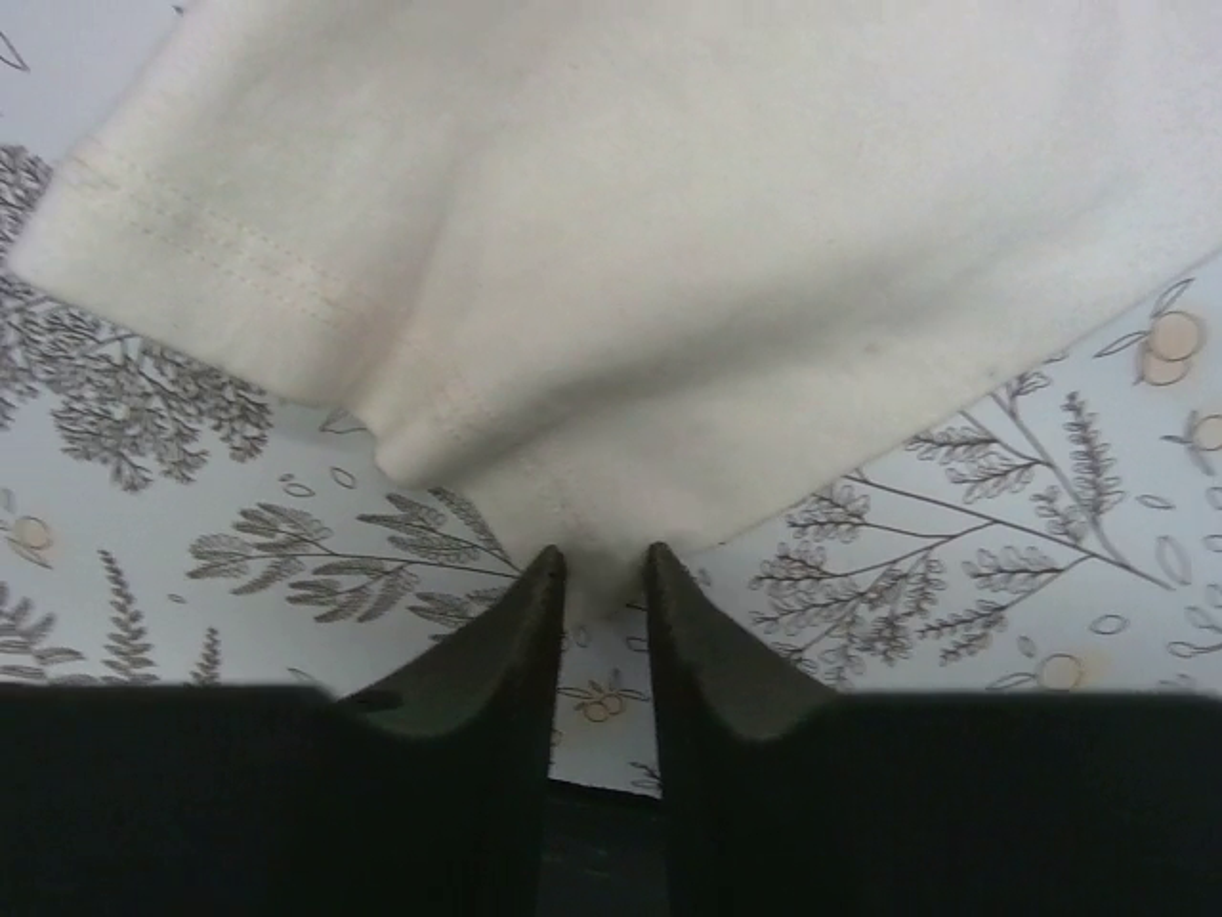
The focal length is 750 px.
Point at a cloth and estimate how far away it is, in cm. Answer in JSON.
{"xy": [634, 266], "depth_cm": 13.3}
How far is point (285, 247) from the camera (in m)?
0.13
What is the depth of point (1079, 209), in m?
0.13
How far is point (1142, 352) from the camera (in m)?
0.14
